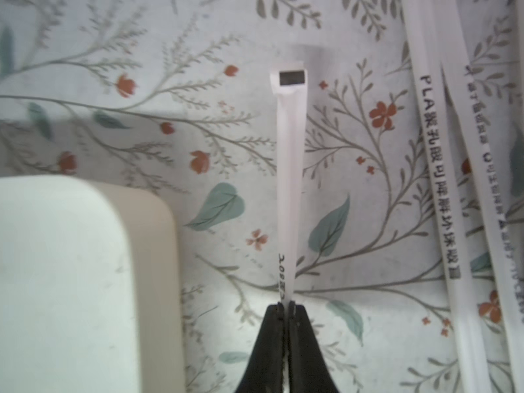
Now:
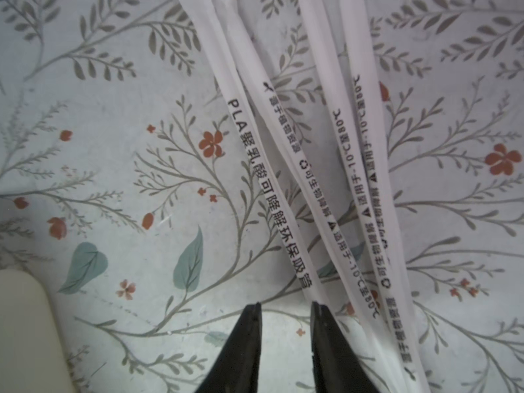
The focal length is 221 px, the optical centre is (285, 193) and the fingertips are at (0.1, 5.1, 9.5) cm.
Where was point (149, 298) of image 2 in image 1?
[278, 253]
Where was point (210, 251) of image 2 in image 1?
[354, 221]
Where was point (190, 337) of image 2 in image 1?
[312, 301]
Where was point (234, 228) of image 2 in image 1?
[385, 204]
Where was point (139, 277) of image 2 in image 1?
[273, 230]
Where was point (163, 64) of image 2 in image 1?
[352, 22]
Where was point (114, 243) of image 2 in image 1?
[255, 191]
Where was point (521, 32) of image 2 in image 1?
out of view
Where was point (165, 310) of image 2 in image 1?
[293, 268]
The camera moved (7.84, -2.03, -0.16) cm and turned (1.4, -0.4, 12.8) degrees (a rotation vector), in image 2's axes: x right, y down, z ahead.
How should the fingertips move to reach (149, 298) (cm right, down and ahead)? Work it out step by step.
In image 1: (278, 253)
Lens distortion: small
Corrected for the turn = (278, 253) rotated by (-1.4, 0.4, -12.8) degrees = (294, 259)
Parallax in x = 294 - 149 = 145 px
Pixels from centre = 294 - 285 = 9 px
Depth = (focal length · move right - pixels from centre · move ahead) / parallax = (221 · 7.84 - 9 · (-0.16)) / 145 = (1732.64 - (-1.44)) / 145 = 1734.08 / 145 = 12.0 cm
Right of the camera ≈ -7.4 cm
Down from the camera ≈ 5.3 cm
From the fingertips = (right, down, depth) - fingertips = (-7.4, 5.3, 12.0) - (0.1, 5.1, 9.5) = (-7.5, 0.2, 2.5) cm
If I closed now, would that point be between the fingertips? no
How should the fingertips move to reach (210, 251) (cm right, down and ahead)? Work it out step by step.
In image 1: (354, 221)
Lens distortion: small
Corrected for the turn = (354, 221) rotated by (-1.4, 0.4, -12.8) degrees = (361, 210)
Parallax in x = 361 - 210 = 151 px
Pixels from centre = 361 - 285 = 76 px
Depth = (focal length · move right - pixels from centre · move ahead) / parallax = (221 · 7.84 - 76 · (-0.16)) / 151 = (1732.64 - (-12.16)) / 151 = 1744.8 / 151 = 11.6 cm
Right of the camera ≈ -3.9 cm
Down from the camera ≈ 2.8 cm
From the fingertips = (right, down, depth) - fingertips = (-3.9, 2.8, 11.6) - (0.1, 5.1, 9.5) = (-4.0, -2.3, 2.1) cm
If I closed now, would that point be between the fingertips? no
